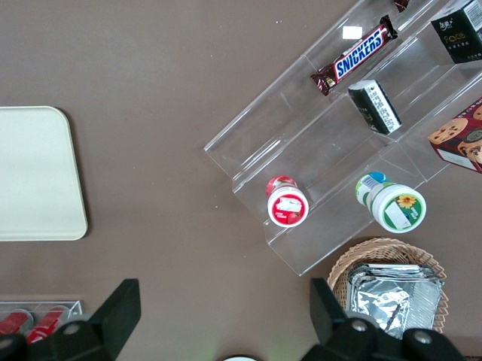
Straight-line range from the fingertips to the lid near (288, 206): 248 mm.
